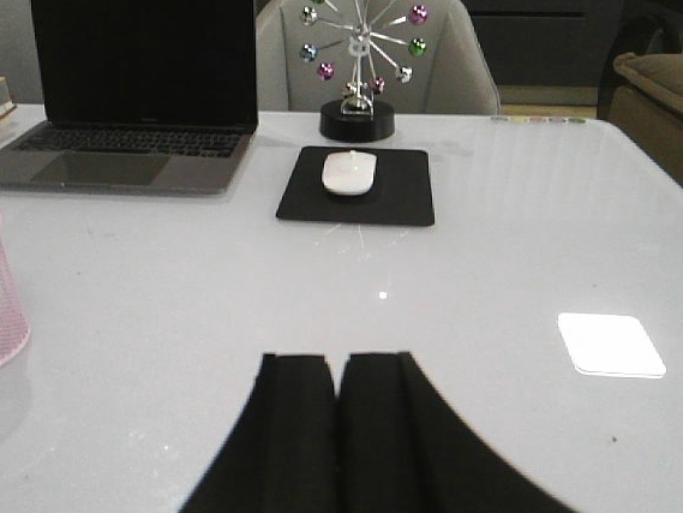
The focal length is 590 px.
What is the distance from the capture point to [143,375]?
16.16 inches

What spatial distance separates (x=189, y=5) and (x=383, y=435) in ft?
2.566

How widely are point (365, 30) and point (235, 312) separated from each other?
1.500 feet

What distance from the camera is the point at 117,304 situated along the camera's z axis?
0.478m

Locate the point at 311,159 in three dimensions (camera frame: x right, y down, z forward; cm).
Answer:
(-3.8, -12.3, 74.0)

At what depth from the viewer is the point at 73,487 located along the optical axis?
0.335 m

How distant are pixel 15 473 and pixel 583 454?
0.331 meters

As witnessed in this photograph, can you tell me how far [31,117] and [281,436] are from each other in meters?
0.923

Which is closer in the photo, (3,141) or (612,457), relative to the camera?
(612,457)

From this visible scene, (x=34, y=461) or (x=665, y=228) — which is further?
(x=665, y=228)

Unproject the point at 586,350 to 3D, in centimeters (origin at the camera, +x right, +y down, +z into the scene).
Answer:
(17.9, 6.8, 44.3)

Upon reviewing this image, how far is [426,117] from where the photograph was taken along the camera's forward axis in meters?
0.891

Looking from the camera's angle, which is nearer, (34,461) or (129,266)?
(34,461)

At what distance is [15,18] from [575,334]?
117.2 cm

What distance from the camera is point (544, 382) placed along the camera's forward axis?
16.25 inches

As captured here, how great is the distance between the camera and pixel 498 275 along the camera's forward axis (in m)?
0.523

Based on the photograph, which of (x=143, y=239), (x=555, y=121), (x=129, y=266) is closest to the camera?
(x=129, y=266)

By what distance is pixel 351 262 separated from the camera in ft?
1.767

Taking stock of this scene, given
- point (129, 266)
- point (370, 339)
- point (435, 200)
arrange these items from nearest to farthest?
1. point (370, 339)
2. point (129, 266)
3. point (435, 200)

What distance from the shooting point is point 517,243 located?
57.3 cm

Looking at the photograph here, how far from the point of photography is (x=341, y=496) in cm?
8.2

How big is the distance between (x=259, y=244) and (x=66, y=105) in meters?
0.444

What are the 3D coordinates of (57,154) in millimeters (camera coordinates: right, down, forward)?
(-348, -125, 716)
